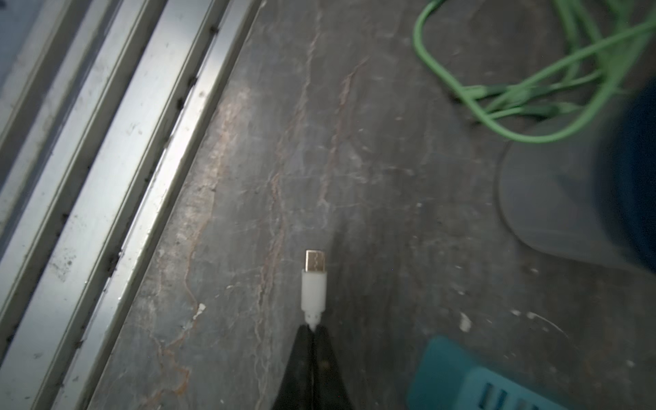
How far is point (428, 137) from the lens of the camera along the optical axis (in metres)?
0.15

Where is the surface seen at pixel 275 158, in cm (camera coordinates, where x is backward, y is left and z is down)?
(-13.2, 2.3, -2.5)

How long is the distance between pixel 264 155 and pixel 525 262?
0.608ft

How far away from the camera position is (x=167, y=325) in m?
0.12

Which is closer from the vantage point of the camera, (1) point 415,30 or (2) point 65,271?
(2) point 65,271

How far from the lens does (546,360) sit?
0.16 meters

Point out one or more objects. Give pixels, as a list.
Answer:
- white plug [314, 284]

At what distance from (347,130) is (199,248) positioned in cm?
10.6

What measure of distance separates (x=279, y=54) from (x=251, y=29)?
0.02 m

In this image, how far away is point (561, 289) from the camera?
16.0cm

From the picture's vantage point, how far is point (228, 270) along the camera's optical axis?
128 millimetres

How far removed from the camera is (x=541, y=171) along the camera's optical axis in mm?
127

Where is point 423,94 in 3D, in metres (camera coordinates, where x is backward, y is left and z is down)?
(-0.146, -0.069, -0.066)

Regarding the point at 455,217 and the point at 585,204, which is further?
the point at 455,217

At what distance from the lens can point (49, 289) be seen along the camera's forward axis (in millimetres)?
116

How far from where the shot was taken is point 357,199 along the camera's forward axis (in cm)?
13.9

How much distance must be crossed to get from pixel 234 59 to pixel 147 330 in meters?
0.15

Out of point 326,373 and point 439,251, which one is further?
point 439,251
